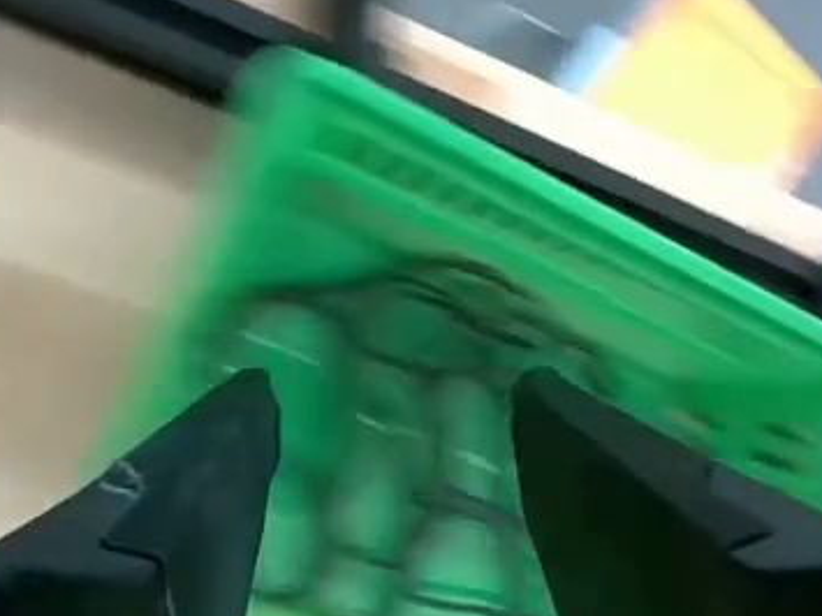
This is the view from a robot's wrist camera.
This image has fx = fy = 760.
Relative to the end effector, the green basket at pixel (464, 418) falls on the right.
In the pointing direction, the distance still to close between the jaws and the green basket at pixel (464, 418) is 0.071 m.
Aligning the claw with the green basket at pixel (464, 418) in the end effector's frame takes 0.022 m right and 0.045 m down.
